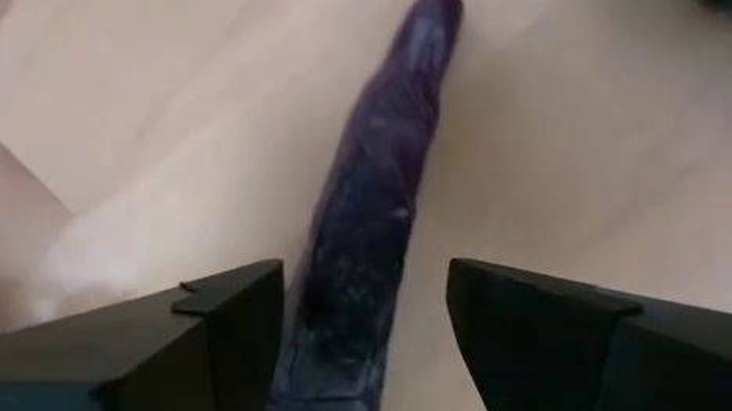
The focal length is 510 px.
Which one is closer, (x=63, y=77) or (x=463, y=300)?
(x=463, y=300)

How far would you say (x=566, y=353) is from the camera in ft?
0.235

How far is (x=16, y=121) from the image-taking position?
5.26 inches

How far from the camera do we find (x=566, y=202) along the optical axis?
133 mm

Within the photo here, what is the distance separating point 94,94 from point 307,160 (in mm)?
61

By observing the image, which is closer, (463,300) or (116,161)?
(463,300)

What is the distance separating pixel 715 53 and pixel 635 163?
29 mm

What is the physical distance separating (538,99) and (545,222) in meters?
0.031

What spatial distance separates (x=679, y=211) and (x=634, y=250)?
0.046ft

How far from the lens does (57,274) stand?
14.4 centimetres

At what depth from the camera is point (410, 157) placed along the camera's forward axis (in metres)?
0.111

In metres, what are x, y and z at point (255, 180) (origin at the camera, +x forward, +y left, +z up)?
(0.135, 0.030, 0.007)

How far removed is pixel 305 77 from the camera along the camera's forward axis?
0.127 meters

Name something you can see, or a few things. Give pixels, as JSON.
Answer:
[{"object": "purple eggplant", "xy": [376, 213]}]

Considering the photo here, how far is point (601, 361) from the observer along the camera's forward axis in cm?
6.5

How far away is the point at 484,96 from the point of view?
0.126m

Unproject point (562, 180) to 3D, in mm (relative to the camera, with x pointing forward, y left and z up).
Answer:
(132, -49, 6)
